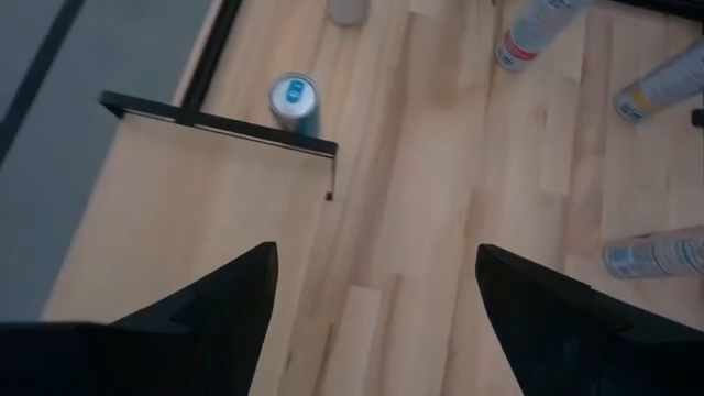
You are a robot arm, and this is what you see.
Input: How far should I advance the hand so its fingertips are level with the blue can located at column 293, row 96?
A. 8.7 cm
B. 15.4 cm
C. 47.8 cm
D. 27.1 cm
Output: D
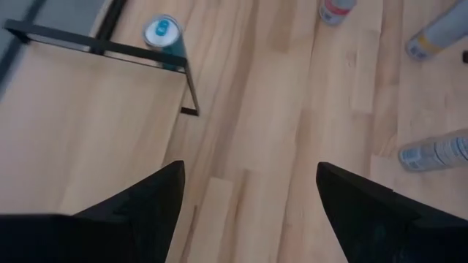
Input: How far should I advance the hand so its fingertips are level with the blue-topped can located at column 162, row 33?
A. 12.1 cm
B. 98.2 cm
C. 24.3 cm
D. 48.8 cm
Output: C
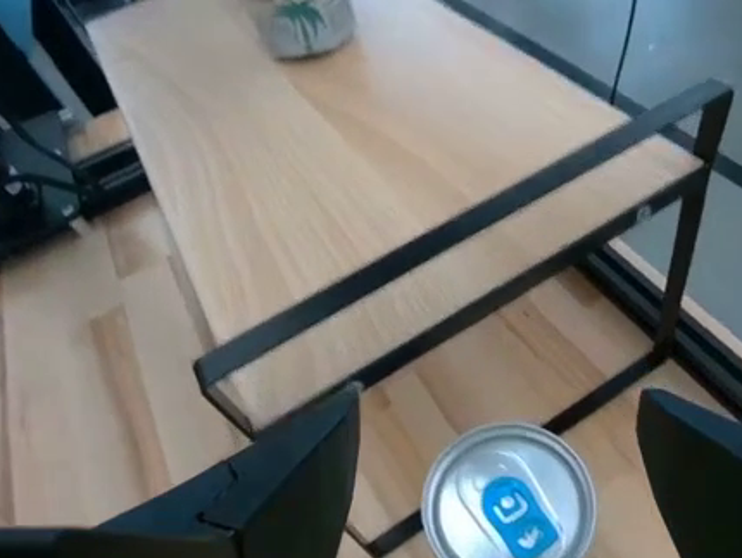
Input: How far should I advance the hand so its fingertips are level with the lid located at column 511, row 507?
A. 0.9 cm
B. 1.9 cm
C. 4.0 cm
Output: C
